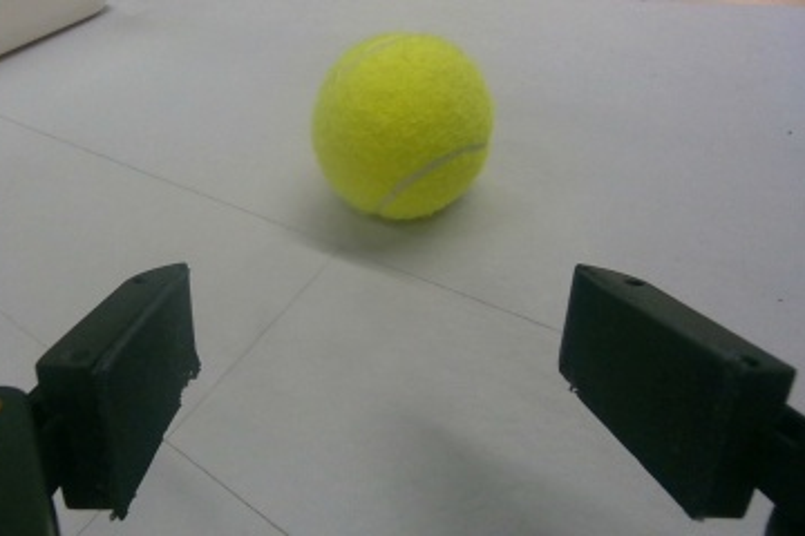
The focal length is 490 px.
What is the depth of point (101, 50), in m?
0.375
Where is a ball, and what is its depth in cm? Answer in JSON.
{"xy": [401, 123], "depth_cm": 15.4}
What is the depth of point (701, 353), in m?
0.065
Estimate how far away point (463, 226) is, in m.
0.192
